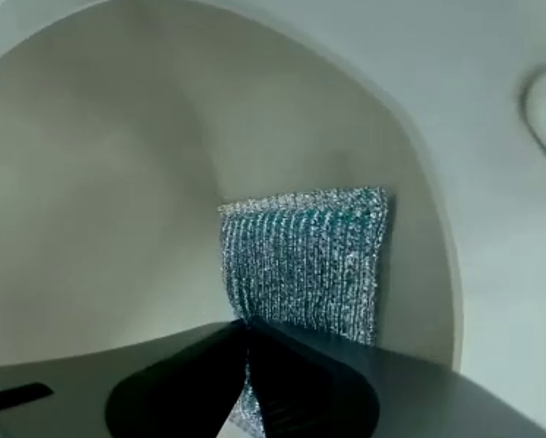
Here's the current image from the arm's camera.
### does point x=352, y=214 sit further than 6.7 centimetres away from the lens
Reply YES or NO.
YES

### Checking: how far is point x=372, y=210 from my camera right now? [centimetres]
Somewhere near 9.2 centimetres.

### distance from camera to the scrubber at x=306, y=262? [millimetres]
Approximately 105 millimetres.

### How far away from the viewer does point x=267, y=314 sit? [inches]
Estimated at 4.4 inches.

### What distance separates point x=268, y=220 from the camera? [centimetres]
11.0 centimetres or so.

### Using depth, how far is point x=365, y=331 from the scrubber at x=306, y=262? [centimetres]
roughly 4.6 centimetres

